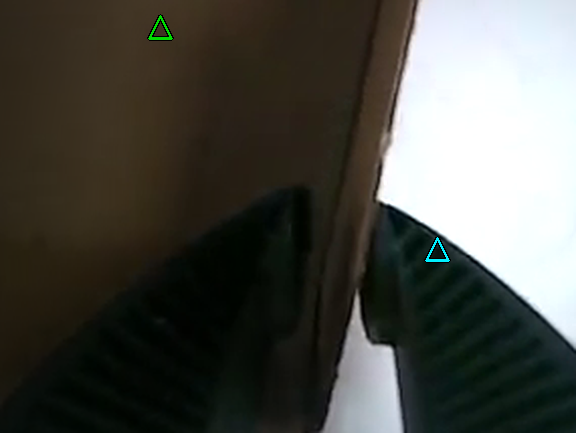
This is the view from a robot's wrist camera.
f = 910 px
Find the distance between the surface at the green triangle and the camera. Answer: 16 cm
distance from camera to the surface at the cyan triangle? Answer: 12 cm
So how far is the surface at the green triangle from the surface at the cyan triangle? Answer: 7 cm
